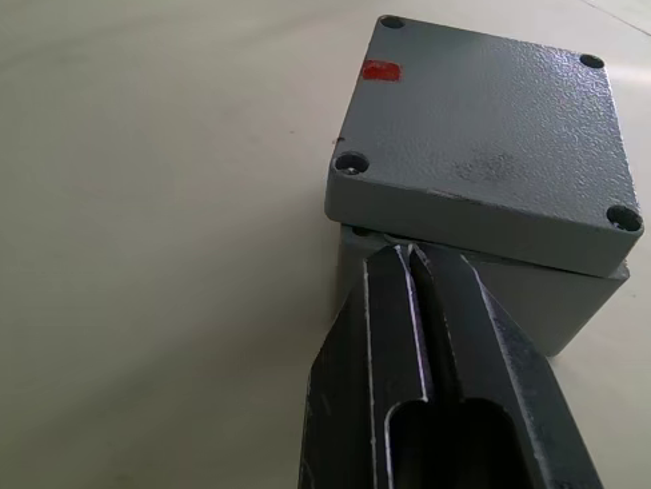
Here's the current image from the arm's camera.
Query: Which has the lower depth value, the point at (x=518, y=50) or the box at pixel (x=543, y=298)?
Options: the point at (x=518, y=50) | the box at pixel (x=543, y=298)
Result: the box at pixel (x=543, y=298)
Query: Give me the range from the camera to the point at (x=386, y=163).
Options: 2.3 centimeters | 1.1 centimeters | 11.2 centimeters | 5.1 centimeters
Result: 11.2 centimeters
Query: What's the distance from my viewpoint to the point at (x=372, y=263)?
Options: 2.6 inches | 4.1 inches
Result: 4.1 inches
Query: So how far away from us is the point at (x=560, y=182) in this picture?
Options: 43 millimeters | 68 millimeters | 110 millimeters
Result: 110 millimeters
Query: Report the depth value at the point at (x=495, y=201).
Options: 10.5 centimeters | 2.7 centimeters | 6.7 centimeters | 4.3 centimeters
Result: 10.5 centimeters
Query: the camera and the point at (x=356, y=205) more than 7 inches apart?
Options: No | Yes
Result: No
